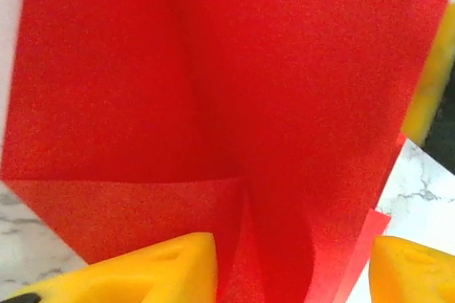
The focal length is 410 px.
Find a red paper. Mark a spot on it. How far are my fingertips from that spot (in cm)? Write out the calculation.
Where the fingertips would meet: at (294, 256), depth ≈ 9.5 cm
Red paper: at (185, 108), depth ≈ 10.3 cm
Ahead = object depth - fingertip depth = 10.3 - 9.5 = 0.8 cm
Right of the fingertips ≈ -2.7 cm
Down from the fingertips ≈ -3.5 cm
Straight-line distance = √(ahead² + right² + down²) = √(0.8² + (-2.7)² + (-3.5)²) = 4.5 cm
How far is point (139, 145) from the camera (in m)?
0.10
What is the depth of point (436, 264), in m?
0.08
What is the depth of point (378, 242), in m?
0.09
